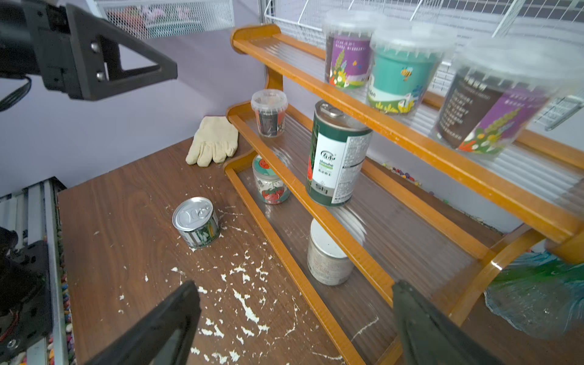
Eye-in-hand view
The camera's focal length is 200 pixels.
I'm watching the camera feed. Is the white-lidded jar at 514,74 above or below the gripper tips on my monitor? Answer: above
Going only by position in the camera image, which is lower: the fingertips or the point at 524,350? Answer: the point at 524,350
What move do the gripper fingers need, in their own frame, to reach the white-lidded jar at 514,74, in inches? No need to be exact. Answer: right: 5 inches; up: 3 inches; forward: 3 inches
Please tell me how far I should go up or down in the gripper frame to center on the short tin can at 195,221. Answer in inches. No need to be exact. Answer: down: 6 inches
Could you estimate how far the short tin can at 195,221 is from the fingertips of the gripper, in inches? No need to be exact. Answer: 14 inches
